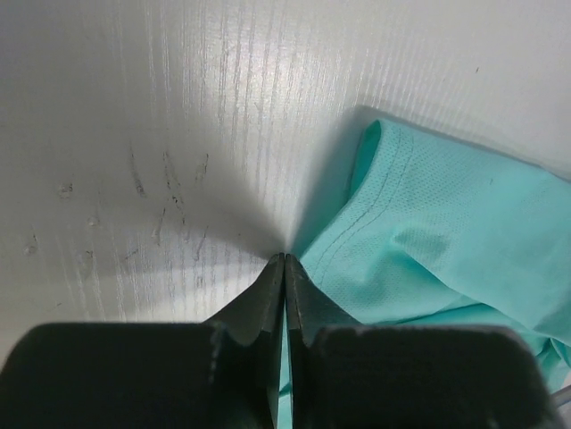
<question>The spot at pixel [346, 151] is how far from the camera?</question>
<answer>about 135 millimetres</answer>
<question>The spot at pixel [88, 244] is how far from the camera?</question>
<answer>about 114 millimetres</answer>
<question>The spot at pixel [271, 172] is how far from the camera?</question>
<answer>about 127 millimetres</answer>
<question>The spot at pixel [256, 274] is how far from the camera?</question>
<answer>about 153 millimetres</answer>
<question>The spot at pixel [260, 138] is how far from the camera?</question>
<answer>about 118 millimetres</answer>
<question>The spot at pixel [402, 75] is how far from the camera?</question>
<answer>about 126 millimetres</answer>
